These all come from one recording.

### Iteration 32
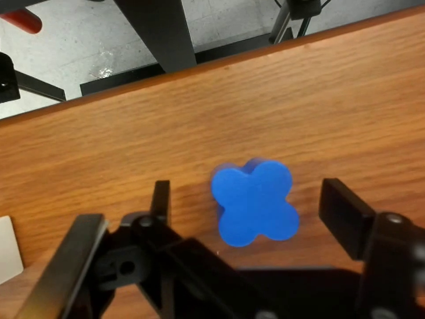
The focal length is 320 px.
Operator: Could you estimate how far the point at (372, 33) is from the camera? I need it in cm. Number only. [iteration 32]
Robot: 18.4
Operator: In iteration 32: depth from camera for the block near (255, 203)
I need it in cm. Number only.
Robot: 14.9

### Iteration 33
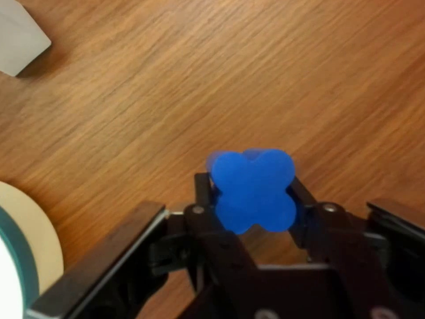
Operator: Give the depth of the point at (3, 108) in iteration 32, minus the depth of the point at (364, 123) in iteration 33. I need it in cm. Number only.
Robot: 76.2
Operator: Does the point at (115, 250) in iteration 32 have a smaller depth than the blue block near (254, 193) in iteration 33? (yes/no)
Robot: yes
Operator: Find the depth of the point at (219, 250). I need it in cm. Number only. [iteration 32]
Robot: 18.6
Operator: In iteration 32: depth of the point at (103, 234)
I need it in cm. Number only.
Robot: 10.9
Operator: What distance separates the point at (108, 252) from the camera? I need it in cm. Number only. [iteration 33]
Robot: 9.8
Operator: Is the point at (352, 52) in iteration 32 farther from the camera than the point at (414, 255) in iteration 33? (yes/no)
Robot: yes
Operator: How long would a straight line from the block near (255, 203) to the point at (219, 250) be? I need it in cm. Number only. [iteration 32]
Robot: 5.2
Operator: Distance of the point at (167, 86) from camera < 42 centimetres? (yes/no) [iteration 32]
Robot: yes
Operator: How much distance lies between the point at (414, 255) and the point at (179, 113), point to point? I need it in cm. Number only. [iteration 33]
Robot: 14.5
